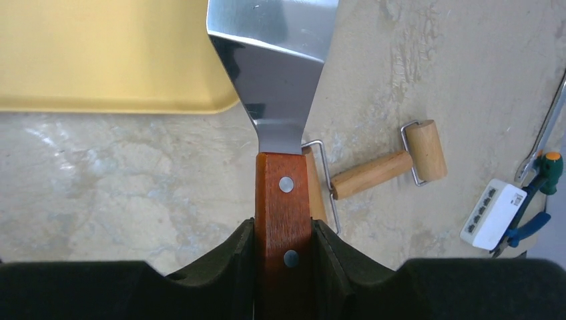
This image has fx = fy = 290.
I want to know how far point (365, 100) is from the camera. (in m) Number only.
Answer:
0.287
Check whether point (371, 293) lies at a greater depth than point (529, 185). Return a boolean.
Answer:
False
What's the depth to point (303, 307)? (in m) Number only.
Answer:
0.101
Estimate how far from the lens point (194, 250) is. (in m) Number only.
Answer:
0.269
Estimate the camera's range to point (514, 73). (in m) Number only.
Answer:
0.363
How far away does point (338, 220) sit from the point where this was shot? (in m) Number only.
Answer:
0.321
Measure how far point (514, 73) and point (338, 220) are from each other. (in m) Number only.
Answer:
0.295
